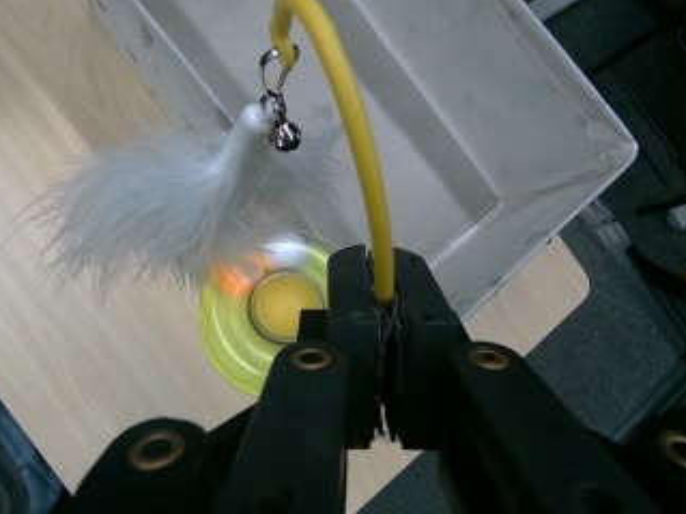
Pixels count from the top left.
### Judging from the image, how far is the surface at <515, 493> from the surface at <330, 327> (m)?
0.039 metres

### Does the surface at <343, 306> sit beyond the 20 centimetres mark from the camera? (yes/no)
no

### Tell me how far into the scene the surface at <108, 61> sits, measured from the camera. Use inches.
19.4 inches

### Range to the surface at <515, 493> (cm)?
5.3 centimetres

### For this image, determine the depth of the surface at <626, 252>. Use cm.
136.6 centimetres

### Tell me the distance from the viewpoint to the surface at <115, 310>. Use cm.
46.3 centimetres

